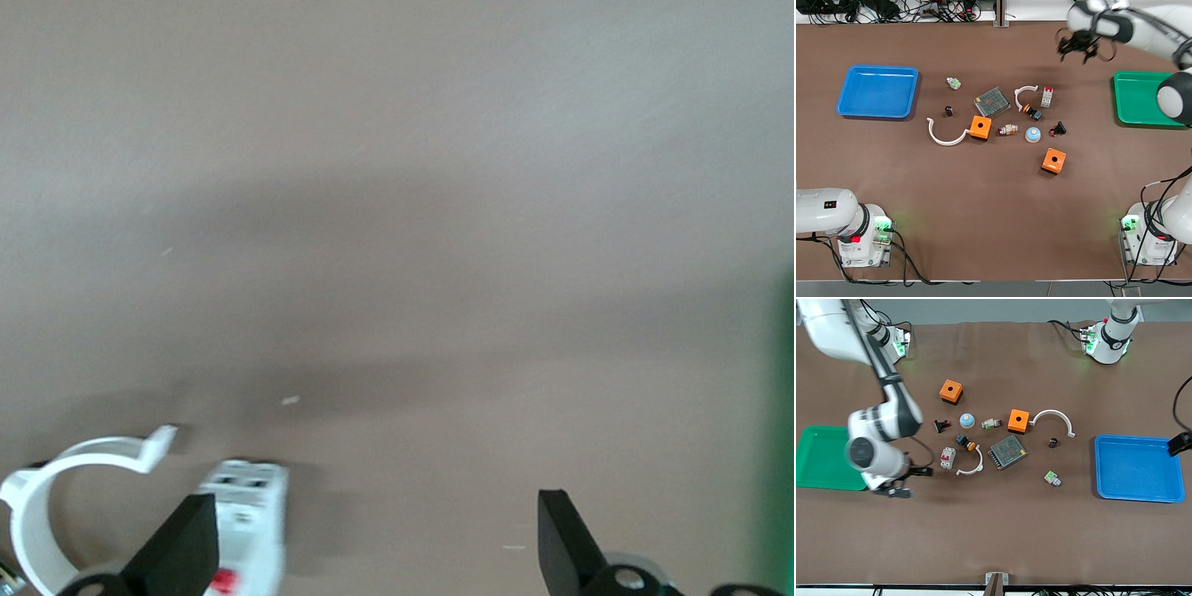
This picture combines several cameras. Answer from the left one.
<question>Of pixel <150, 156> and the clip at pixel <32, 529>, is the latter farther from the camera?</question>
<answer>Yes</answer>
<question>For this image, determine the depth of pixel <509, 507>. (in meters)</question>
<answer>Around 0.311 m</answer>
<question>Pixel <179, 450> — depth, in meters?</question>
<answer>Around 0.318 m</answer>
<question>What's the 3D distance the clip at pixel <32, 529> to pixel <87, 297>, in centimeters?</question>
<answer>Around 14.7 cm</answer>
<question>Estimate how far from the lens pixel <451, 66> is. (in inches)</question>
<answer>Around 10.1 in</answer>
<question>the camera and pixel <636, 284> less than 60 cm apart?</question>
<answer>Yes</answer>
